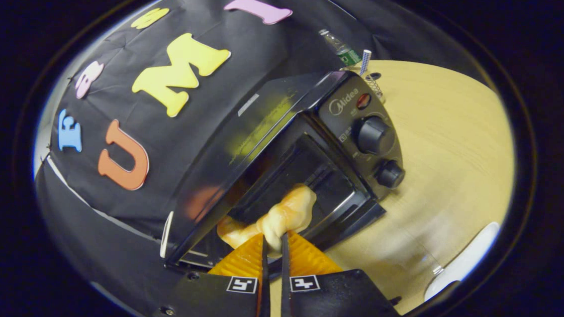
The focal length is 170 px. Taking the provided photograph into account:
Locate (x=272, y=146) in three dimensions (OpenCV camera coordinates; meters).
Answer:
(-0.006, -0.009, 0.110)

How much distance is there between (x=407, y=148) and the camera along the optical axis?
21.3 cm

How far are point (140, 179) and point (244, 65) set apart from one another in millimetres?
673

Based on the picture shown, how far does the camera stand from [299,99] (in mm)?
121

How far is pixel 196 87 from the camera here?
465 mm

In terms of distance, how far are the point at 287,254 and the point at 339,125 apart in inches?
4.45

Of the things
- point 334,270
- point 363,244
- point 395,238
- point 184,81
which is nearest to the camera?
point 334,270

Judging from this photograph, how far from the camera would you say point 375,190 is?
0.584 feet

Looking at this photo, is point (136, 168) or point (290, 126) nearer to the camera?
point (290, 126)

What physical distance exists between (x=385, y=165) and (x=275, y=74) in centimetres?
52.5

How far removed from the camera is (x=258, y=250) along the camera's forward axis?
0.099 metres

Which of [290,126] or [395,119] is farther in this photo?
[395,119]

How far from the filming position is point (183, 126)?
19.69 inches

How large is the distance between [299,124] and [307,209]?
87 mm

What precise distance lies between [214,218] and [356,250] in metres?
0.198

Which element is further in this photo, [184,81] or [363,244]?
[184,81]

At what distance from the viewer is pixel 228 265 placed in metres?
0.077

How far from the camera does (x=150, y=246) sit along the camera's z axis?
0.436 meters

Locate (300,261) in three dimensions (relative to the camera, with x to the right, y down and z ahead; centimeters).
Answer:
(1.4, 7.7, 8.4)

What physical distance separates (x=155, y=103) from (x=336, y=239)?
0.715 meters

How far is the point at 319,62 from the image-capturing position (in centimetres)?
53.2

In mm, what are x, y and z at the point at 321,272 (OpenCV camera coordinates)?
(26, 76, 71)

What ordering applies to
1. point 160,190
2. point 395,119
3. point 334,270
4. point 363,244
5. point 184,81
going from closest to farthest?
point 334,270 < point 363,244 < point 395,119 < point 184,81 < point 160,190
